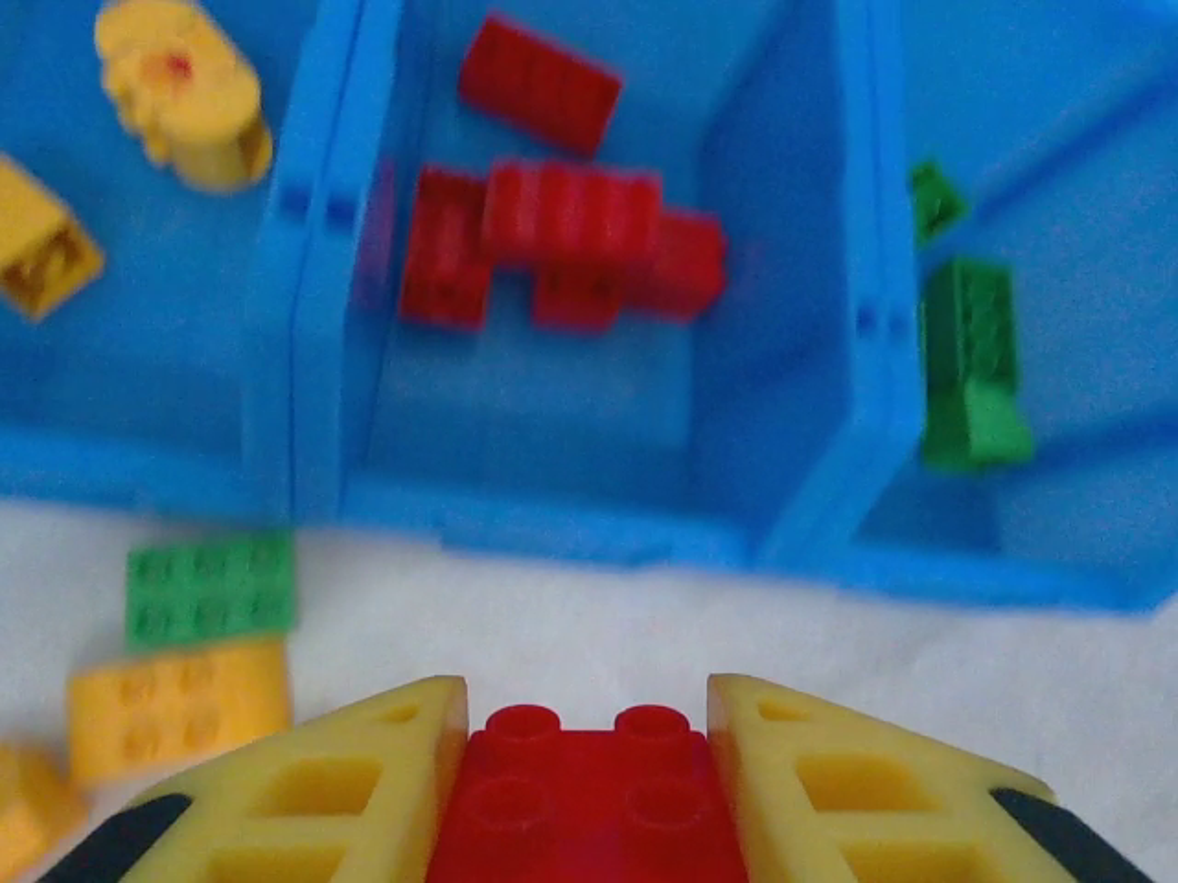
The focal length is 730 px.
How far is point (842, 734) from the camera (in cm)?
7.2
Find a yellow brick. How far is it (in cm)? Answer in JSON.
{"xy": [183, 696], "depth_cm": 21.7}
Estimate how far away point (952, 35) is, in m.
0.291
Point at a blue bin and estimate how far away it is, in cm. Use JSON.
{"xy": [554, 527], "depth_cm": 21.8}
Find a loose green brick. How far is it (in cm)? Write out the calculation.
Location: (212, 585)
Edge pixels: (203, 537), (214, 641)
Span in the image = sqrt((214 - 203)**2 + (641 - 537)**2) = 105 px
True span ~ 3.3 cm
Depth = focal length * true span / span in the image = 730 * 3.3 / 105 = 22.9 cm
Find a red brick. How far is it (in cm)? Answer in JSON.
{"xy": [586, 810], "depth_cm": 7.5}
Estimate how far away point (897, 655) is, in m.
0.300
